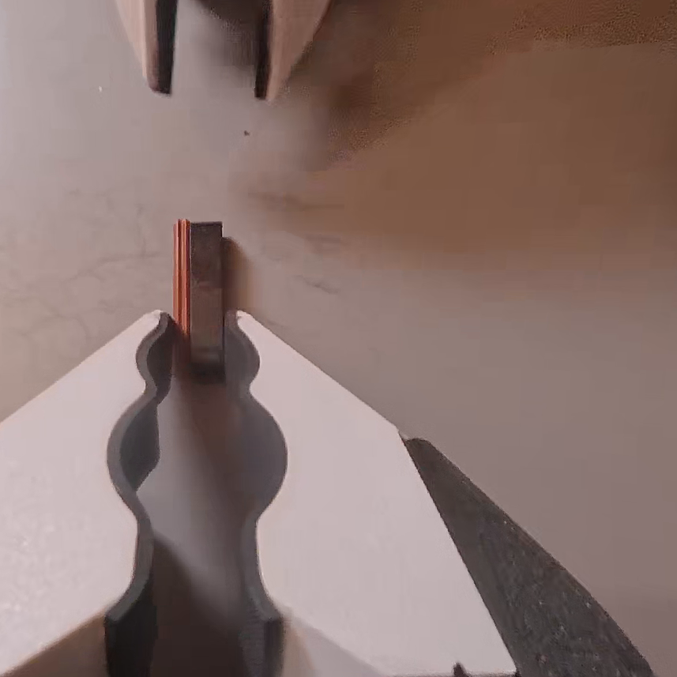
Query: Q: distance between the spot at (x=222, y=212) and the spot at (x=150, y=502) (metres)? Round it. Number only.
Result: 0.08
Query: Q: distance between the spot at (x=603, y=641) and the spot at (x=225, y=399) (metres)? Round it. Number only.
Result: 0.10
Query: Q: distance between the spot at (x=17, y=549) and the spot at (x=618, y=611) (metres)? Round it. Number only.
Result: 0.13
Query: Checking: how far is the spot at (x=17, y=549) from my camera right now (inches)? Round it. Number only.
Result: 3
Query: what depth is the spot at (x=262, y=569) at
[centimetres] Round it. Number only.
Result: 7
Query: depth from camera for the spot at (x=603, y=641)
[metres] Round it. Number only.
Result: 0.07
